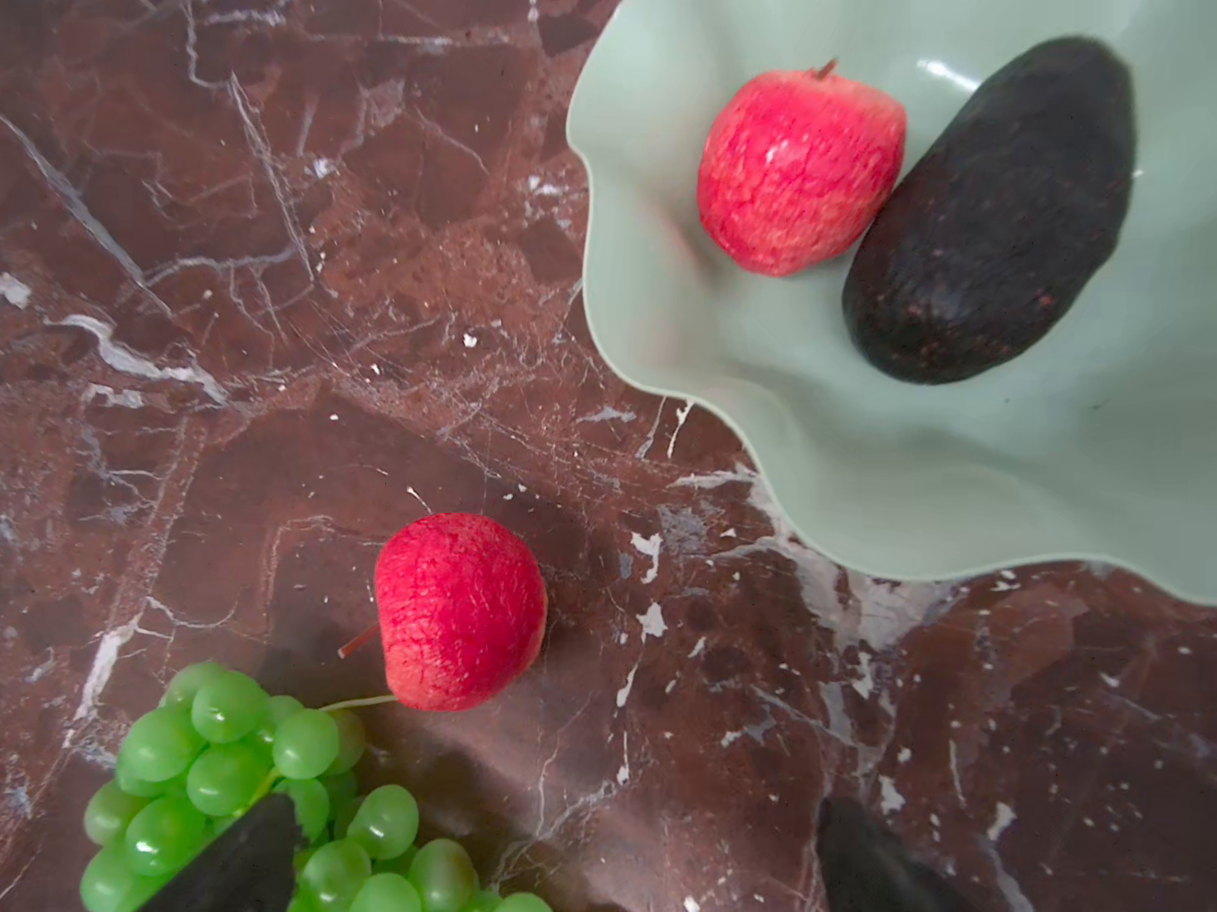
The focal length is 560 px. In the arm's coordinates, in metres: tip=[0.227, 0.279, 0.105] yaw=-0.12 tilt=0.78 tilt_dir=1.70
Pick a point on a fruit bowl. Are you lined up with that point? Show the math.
Fruit bowl: at (1159, 447)
Spot straight below the gripper: (615, 748)
Error right in the image ≈ 0.152 m
Error up in the image ≈ 0.076 m
Image right, in the arm's axes = (cos(yaw), sin(yaw)) = (cos(-0.12), sin(-0.12)) = (0.993, -0.120)
Image up, in the arm's axes = (-sin(yaw), cos(yaw)) = (0.120, 0.993)
Move = error right × image right + error up × image up = 0.152 × (0.993, -0.120) + 0.076 × (0.120, 0.993) = (0.160, 0.057) m
Goal = tip + move = (0.227, 0.279) + (0.160, 0.057) = (0.387, 0.336) m
Distance to move = √(0.160² + 0.057²) = 0.170 m
Lined up (within 0.02 m)? 0.170 ≥ 0.02, so no
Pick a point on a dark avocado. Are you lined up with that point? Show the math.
Dark avocado: at (993, 236)
Spot straight below the gripper: (615, 748)
Error right in the image ≈ 0.108 m
Error up in the image ≈ 0.121 m
Image right, in the arm's axes = (cos(yaw), sin(yaw)) = (cos(-0.12), sin(-0.12)) = (0.993, -0.120)
Image up, in the arm's axes = (-sin(yaw), cos(yaw)) = (0.120, 0.993)
Move = error right × image right + error up × image up = 0.108 × (0.993, -0.120) + 0.121 × (0.120, 0.993) = (0.122, 0.107) m
Goal = tip + move = (0.227, 0.279) + (0.122, 0.107) = (0.349, 0.386) m
Distance to move = √(0.122² + 0.107²) = 0.162 m
Lined up (within 0.02 m)? 0.162 ≥ 0.02, so no
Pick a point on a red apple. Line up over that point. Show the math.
Red apple: at (810, 133)
Spot straight below the gripper: (615, 748)
Error right in the image ≈ 0.069 m
Error up in the image ≈ 0.158 m
Image right, in the arm's axes = (cos(yaw), sin(yaw)) = (cos(-0.12), sin(-0.12)) = (0.993, -0.120)
Image up, in the arm's axes = (-sin(yaw), cos(yaw)) = (0.120, 0.993)
Move = error right × image right + error up × image up = 0.069 × (0.993, -0.120) + 0.158 × (0.120, 0.993) = (0.087, 0.149) m
Goal = tip + move = (0.227, 0.279) + (0.087, 0.149) = (0.314, 0.428) m
Distance to move = √(0.087² + 0.149²) = 0.173 m
Lined up before the move (within 0.02 m)? 0.173 ≥ 0.02, so no
